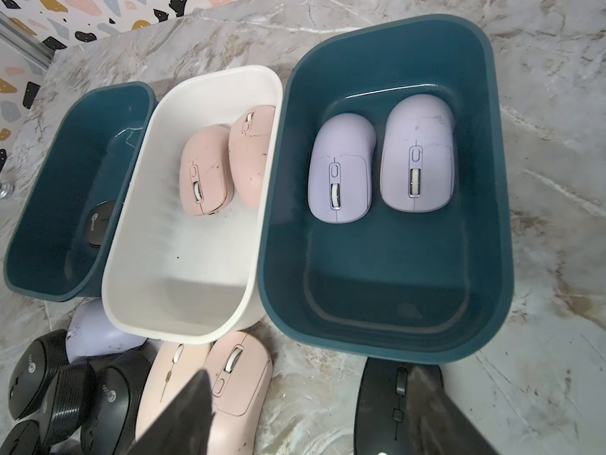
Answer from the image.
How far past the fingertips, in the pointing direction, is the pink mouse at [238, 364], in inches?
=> about 4.2 in
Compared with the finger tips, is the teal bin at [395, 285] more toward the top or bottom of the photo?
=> top
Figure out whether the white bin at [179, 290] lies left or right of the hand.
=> left
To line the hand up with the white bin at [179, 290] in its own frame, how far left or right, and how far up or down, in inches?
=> left 5.6 in; down 4.8 in
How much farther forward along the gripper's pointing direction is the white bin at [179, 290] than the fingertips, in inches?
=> about 7.5 in
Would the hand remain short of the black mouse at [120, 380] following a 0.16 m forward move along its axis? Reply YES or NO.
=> NO
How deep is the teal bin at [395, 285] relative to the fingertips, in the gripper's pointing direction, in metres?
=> about 0.133 m
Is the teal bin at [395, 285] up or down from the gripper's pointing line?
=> down
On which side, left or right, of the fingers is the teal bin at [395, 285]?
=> right
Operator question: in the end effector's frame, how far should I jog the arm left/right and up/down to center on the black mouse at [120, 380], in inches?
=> left 7.0 in; down 6.4 in
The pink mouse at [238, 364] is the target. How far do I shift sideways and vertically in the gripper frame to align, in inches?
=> left 2.4 in; down 4.8 in
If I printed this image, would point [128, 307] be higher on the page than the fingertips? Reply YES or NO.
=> YES
